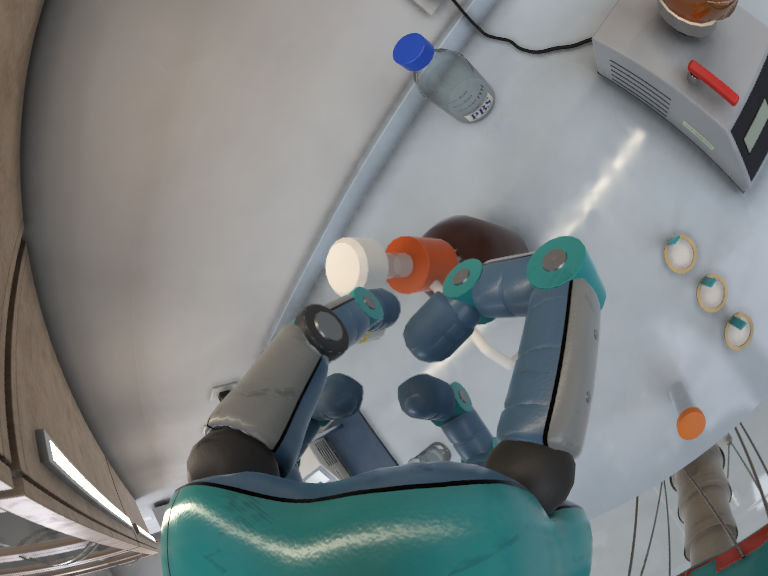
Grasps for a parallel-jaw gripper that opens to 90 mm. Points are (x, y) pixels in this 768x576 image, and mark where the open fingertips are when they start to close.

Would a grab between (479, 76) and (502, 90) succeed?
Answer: No

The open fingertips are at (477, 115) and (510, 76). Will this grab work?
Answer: No

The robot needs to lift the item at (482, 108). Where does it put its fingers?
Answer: [[470, 132], [501, 92]]

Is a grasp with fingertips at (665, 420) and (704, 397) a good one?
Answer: Yes

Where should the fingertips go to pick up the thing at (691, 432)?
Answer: [[667, 425], [706, 402]]

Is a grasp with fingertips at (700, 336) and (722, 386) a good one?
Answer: No

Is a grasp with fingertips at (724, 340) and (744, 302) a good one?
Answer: Yes

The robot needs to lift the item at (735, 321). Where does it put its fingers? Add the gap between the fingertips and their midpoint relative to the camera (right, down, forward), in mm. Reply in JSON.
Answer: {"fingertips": [[733, 334], [737, 308]], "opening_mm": 32, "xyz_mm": [435, 41, 222]}

